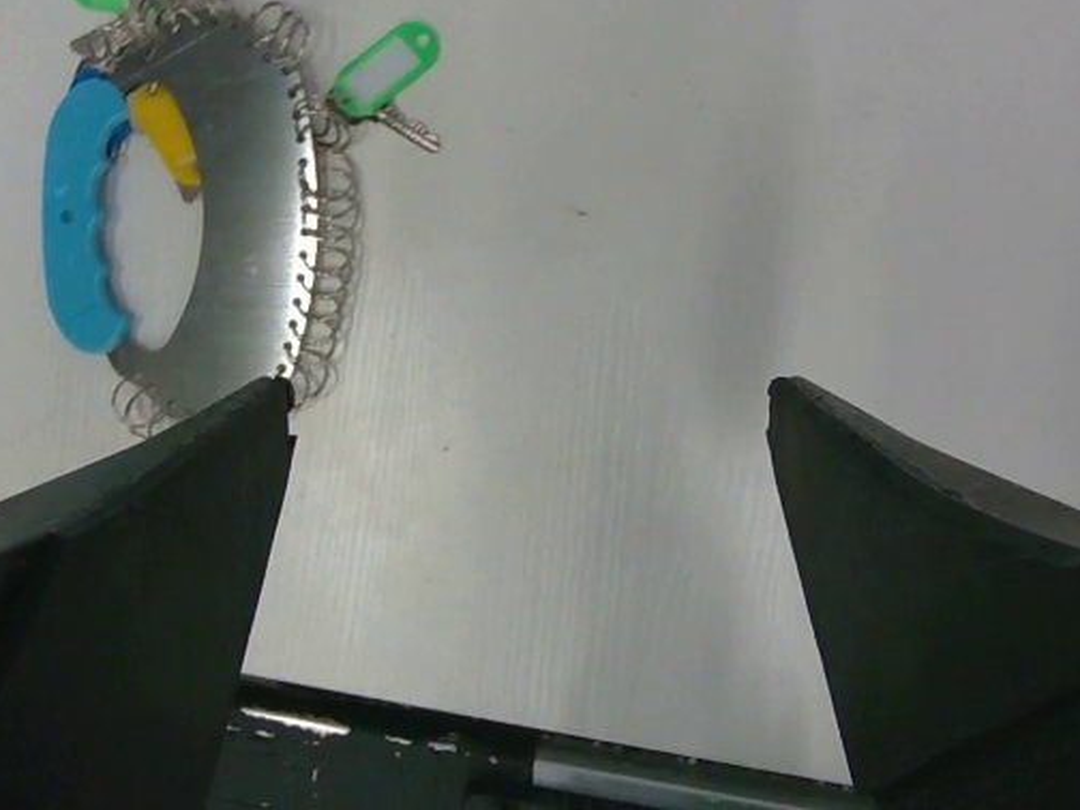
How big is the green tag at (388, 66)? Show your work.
Real size ≈ 5.1 cm
Edges: (339, 108), (434, 28)
Apparent size = sqrt((434 - 339)^2 + (108 - 28)^2) = 124 px
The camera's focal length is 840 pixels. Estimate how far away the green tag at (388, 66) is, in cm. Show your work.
Depth = focal length * real size / apparent size = 840 * 5.1 / 124 = 34.5 cm
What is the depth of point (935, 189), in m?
0.309
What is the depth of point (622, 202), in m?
0.327
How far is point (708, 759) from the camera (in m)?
0.324
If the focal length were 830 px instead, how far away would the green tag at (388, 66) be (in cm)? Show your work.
Depth = focal length * real size / apparent size = 830 * 5.1 / 124 = 34.1 cm
